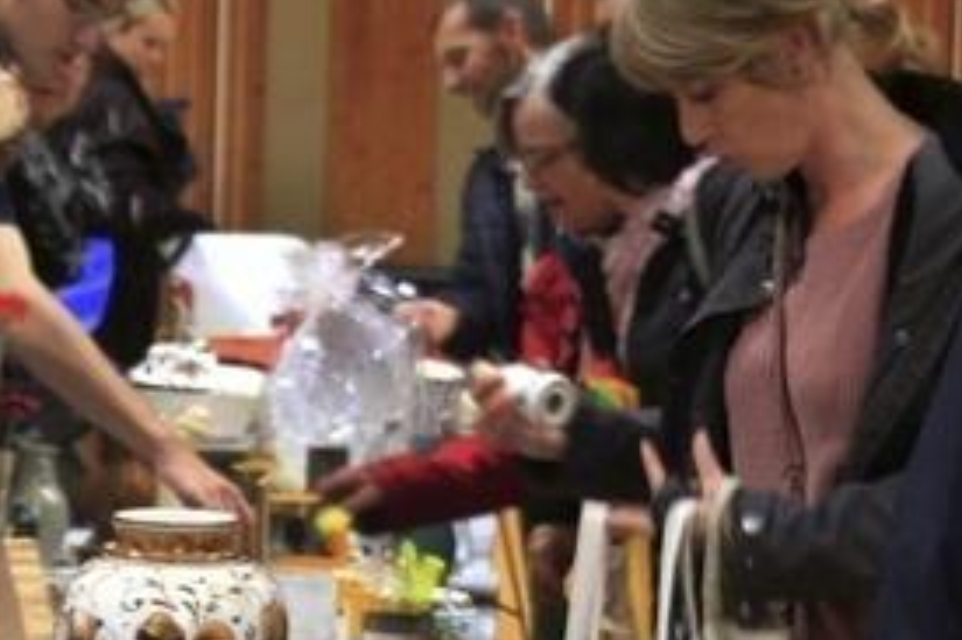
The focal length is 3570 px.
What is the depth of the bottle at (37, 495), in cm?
515.6
